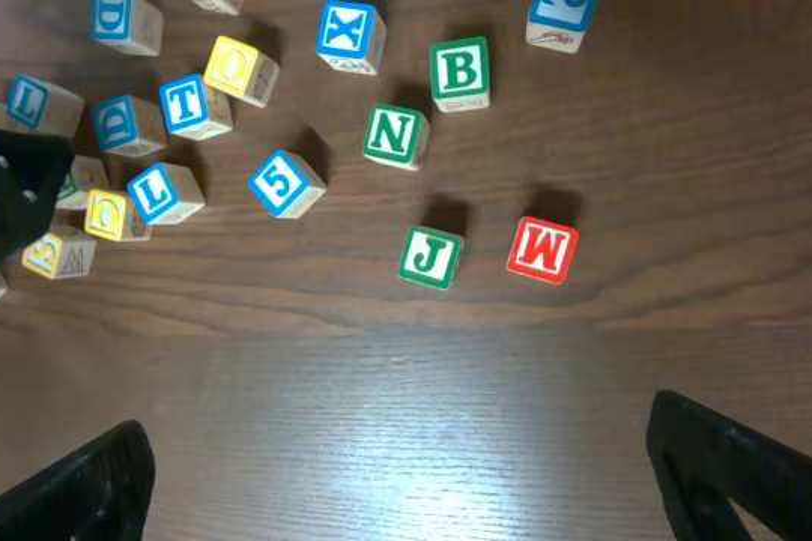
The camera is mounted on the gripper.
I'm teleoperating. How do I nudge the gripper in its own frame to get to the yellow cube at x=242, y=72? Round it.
3 in to the left, 2 in up, 9 in forward
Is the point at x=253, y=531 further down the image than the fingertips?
yes
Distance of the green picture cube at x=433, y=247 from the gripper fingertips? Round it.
around 7 in
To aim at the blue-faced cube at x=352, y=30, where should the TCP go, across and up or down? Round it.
1 in to the left, 3 in up
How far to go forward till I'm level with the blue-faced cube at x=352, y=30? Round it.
around 9 in
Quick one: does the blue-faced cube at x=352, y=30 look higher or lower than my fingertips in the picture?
higher
